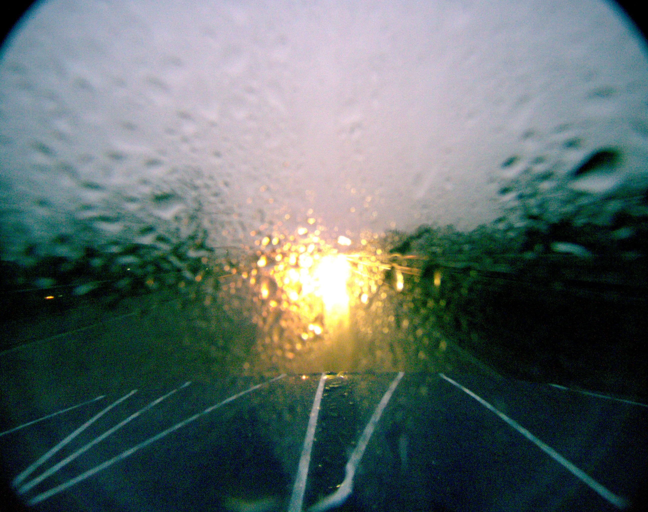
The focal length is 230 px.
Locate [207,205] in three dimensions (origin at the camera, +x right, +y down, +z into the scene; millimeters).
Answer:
(-10593, -4753, 20500)

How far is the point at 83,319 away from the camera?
680cm

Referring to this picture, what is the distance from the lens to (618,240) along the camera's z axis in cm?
1879

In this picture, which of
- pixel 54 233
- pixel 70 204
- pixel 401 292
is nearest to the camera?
pixel 401 292

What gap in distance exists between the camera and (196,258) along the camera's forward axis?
940 inches

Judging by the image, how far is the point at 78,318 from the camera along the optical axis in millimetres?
7042

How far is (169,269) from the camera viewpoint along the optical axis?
823 inches

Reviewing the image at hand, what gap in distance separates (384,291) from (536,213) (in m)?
22.6

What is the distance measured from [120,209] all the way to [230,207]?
946cm

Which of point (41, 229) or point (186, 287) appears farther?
point (41, 229)

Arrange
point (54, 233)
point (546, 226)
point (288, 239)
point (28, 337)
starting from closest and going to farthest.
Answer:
point (28, 337), point (54, 233), point (546, 226), point (288, 239)

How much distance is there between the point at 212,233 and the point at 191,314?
2054cm

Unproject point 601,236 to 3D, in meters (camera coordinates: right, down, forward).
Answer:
(28.20, -2.22, 23.22)

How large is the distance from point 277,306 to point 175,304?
4.18m

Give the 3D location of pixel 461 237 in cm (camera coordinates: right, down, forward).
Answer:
(3359, -514, 5626)

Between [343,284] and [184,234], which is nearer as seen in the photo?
[343,284]

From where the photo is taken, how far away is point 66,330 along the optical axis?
5.78m

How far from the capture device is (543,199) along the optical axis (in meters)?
23.6

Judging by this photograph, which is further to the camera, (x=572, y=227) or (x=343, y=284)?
(x=572, y=227)

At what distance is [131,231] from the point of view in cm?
1688

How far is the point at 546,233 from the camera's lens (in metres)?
22.6

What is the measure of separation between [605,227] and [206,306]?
3700 centimetres

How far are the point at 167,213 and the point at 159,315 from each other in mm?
18606
